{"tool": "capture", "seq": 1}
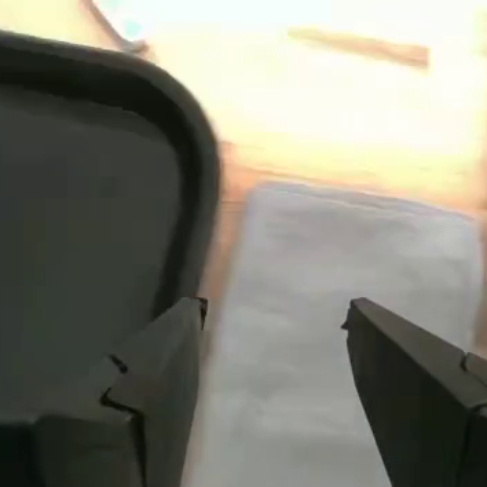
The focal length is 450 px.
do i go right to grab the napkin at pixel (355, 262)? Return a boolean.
True

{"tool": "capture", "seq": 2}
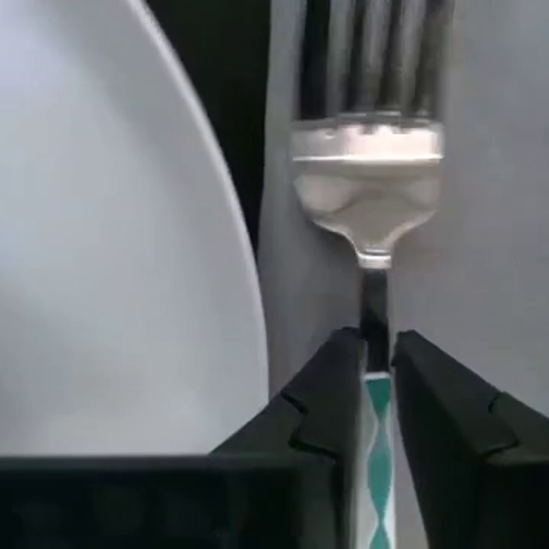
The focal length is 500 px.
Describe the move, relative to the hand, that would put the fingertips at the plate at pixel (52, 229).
7.8 centimeters left / 2.4 centimeters up / 1.7 centimeters forward.

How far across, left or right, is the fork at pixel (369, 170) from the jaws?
0.4 centimeters left.

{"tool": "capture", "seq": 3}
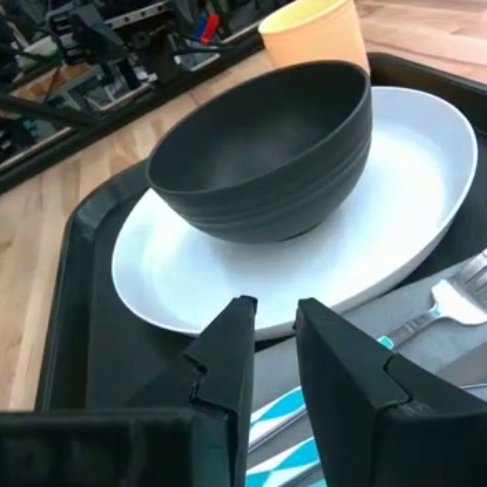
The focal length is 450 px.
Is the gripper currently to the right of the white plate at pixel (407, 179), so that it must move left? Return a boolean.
False

